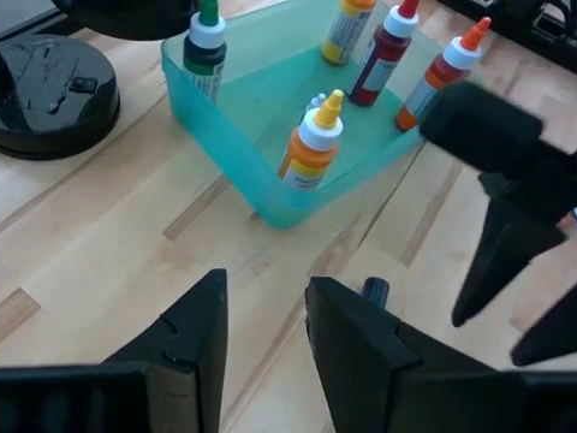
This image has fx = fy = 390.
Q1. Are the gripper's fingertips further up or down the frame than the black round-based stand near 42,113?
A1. Down.

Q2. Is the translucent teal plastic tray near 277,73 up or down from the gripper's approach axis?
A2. Up.

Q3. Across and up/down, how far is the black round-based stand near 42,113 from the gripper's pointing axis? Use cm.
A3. Left by 16.7 cm, up by 3.0 cm.

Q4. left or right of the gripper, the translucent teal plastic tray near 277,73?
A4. Right.

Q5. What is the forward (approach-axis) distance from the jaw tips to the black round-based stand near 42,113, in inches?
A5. About 8.8 in.

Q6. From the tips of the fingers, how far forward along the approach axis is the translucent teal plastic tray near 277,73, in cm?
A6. About 35.2 cm.

